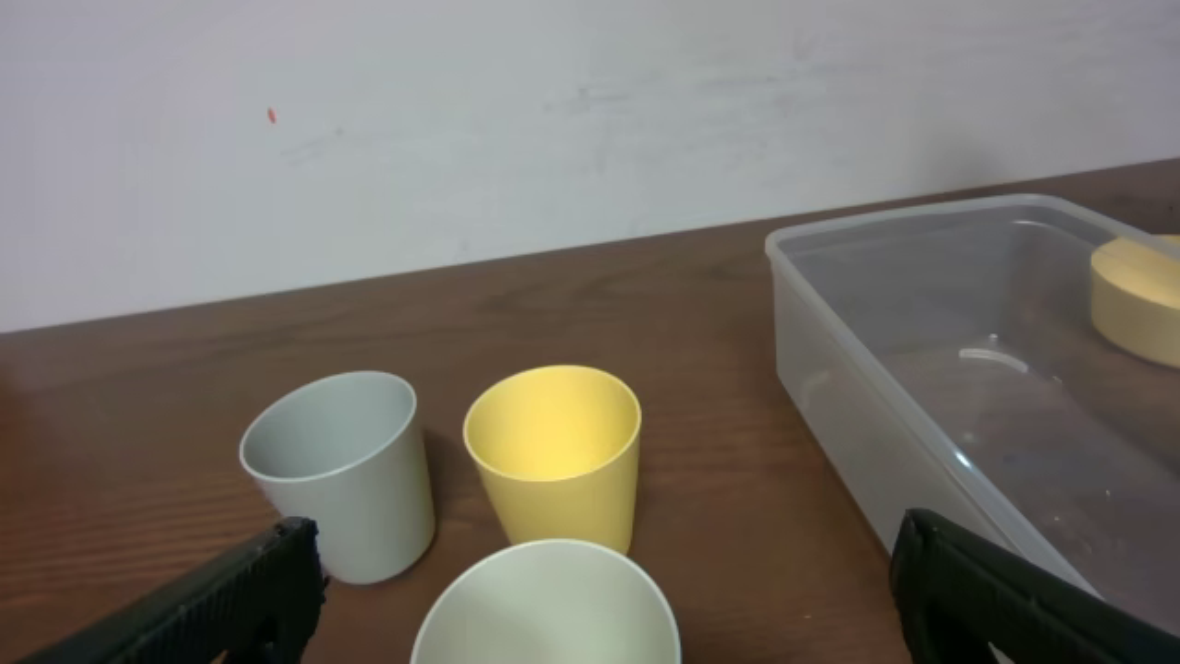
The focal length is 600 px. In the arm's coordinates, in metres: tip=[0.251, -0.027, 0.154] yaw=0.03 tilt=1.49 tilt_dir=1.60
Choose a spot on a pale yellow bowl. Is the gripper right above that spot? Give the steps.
Pale yellow bowl: at (1132, 270)
Where the gripper would land: below the picture
Gap right in the picture ≈ 0.267 m
Gap up in the picture ≈ 0.209 m
Picture right, in the arm's axes = (cos(yaw), sin(yaw)) = (cos(0.03), sin(0.03)) = (1.000, 0.030)
Picture up, in the arm's axes = (-sin(yaw), cos(yaw)) = (-0.030, 1.000)
Move = gap right × picture right + gap up × picture up = 0.267 × (1.000, 0.030) + 0.209 × (-0.030, 1.000) = (0.261, 0.217) m
New position = tip + move = (0.251, -0.027) + (0.261, 0.217) = (0.512, 0.190) m
Distance to move = √(0.261² + 0.217²) = 0.339 m
Lined up (within 0.02 m)? 0.339 ≥ 0.02, so no
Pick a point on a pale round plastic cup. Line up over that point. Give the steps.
Pale round plastic cup: at (329, 452)
Where the gripper would land: below the picture
Gap right in the picture ≈ -0.145 m
Gap up in the picture ≈ 0.166 m
Picture right, in the arm's axes = (cos(yaw), sin(yaw)) = (cos(0.03), sin(0.03)) = (1.000, 0.030)
Picture up, in the arm's axes = (-sin(yaw), cos(yaw)) = (-0.030, 1.000)
Move = gap right × picture right + gap up × picture up = -0.145 × (1.000, 0.030) + 0.166 × (-0.030, 1.000) = (-0.150, 0.162) m
New position = tip + move = (0.251, -0.027) + (-0.150, 0.162) = (0.101, 0.135) m
Distance to move = √((-0.150)² + 0.162²) = 0.221 m
Already lined up (within 0.02 m)? 0.221 ≥ 0.02, so no
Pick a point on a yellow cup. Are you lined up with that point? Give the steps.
Yellow cup: at (550, 426)
Where the gripper would land: below the picture
Gap right in the picture ≈ -0.031 m
Gap up in the picture ≈ 0.169 m
Picture right, in the arm's axes = (cos(yaw), sin(yaw)) = (cos(0.03), sin(0.03)) = (1.000, 0.030)
Picture up, in the arm's axes = (-sin(yaw), cos(yaw)) = (-0.030, 1.000)
Move = gap right × picture right + gap up × picture up = -0.031 × (1.000, 0.030) + 0.169 × (-0.030, 1.000) = (-0.036, 0.168) m
New position = tip + move = (0.251, -0.027) + (-0.036, 0.168) = (0.215, 0.141) m
Distance to move = √((-0.036)² + 0.168²) = 0.172 m
Lined up (within 0.02 m)? 0.172 ≥ 0.02, so no
